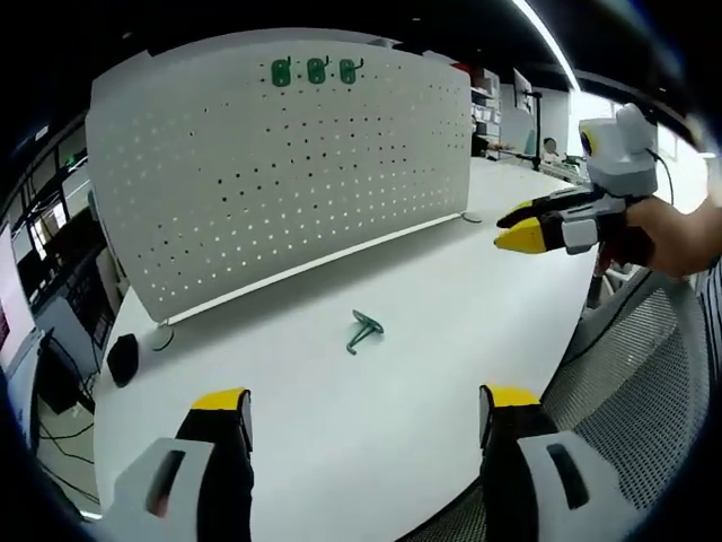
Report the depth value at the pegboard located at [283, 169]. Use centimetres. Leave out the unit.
29.7
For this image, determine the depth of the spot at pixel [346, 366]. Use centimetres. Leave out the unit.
23.7
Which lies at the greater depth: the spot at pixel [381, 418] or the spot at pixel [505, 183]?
spot at pixel [505, 183]
